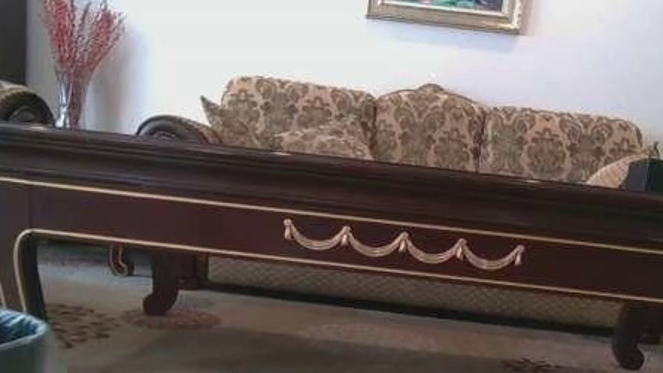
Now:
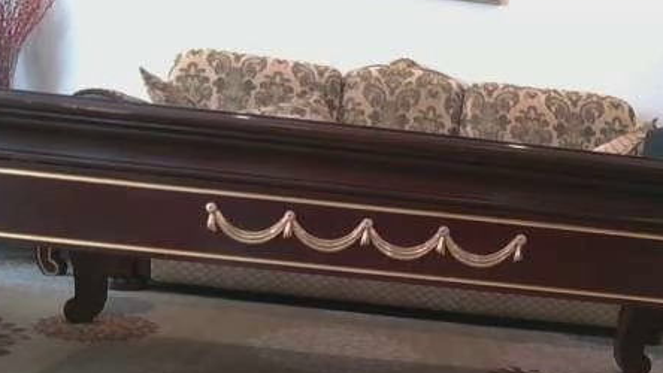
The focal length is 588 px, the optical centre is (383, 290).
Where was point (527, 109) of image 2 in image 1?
[543, 131]
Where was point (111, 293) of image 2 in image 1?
[180, 291]
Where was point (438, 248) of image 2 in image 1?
[457, 255]
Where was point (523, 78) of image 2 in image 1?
[540, 100]
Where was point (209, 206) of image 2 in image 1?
[286, 221]
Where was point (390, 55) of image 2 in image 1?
[418, 81]
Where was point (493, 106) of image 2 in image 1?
[511, 128]
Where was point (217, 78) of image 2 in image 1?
[264, 102]
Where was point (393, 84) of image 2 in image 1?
[421, 108]
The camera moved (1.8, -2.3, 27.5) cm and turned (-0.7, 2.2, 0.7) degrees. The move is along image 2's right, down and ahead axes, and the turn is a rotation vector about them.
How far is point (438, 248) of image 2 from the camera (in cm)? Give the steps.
Match in image 1: (457, 255)
Lens distortion: small
With the camera's turn undone = (457, 255) rotated by (0.7, -2.2, -0.7) degrees = (434, 247)
Disparity in x = 434 - 438 = -4 px, too small to triangulate
Estimated depth: about 83.9 cm
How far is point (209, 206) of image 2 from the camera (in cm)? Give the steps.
Match in image 1: (286, 221)
Lens distortion: small
With the camera's turn undone = (286, 221) rotated by (0.7, -2.2, -0.7) degrees = (262, 215)
Disparity in x = 262 - 209 = 53 px
Pixels from centre = 262 - 383 = -121 px
Depth = (focal length * move right - pixels from centre * move ahead) / disparity = (588 * 1.8 - (-121) * 27.5) / 53 = (1058.4 - (-3327.5)) / 53 = 4385.9 / 53 = 82.8 cm
